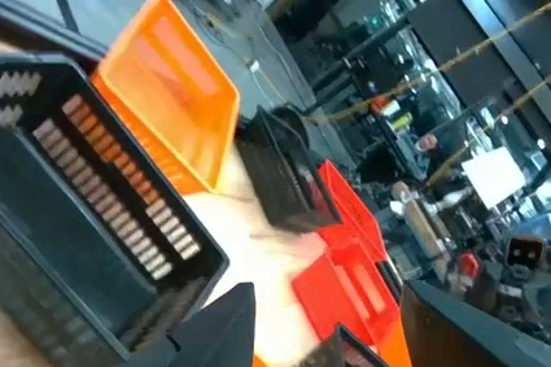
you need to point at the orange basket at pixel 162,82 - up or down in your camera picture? Up
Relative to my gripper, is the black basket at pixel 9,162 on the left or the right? Left
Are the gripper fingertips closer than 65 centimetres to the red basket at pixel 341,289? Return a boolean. True
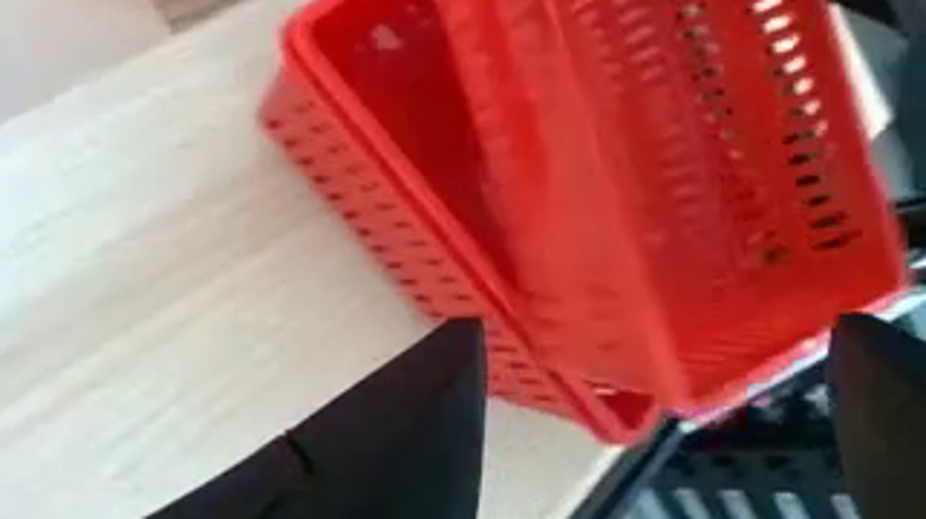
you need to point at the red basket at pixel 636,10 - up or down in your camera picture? Up
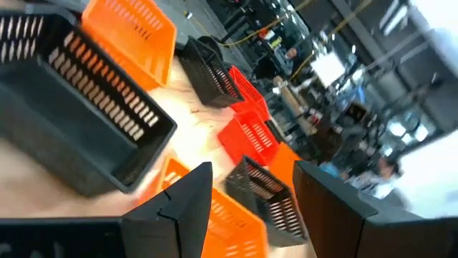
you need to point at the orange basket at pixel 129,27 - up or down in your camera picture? Up
